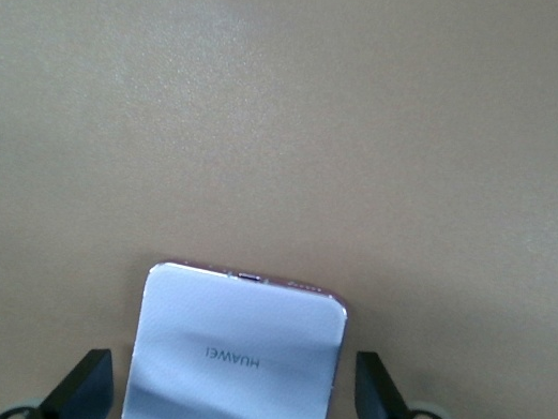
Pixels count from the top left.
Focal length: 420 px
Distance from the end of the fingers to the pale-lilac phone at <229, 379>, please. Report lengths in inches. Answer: The distance separating the pale-lilac phone at <229, 379> from the fingertips is 0.4 in.
